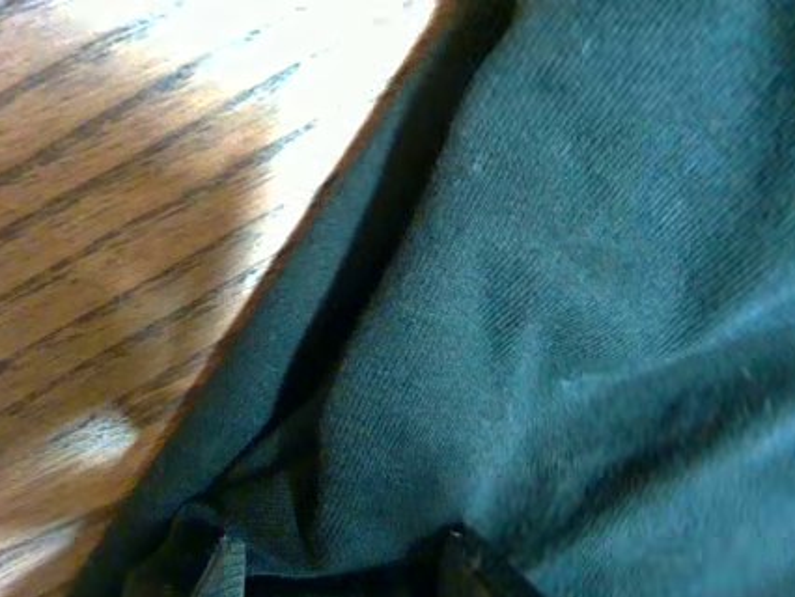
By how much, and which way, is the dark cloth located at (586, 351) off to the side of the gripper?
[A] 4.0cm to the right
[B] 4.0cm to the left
A
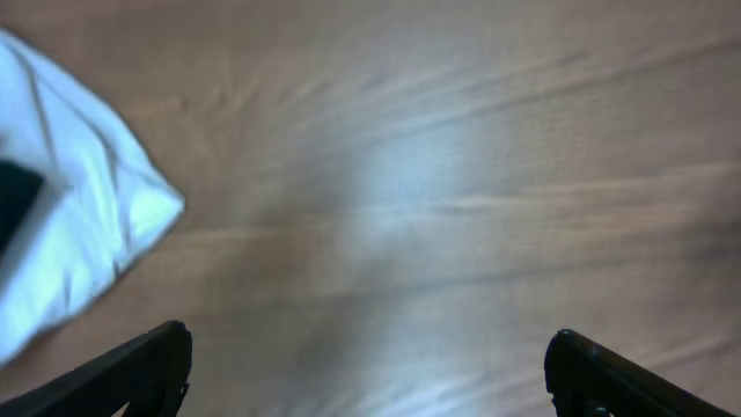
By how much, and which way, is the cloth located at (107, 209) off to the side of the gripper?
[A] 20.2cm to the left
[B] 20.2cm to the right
A
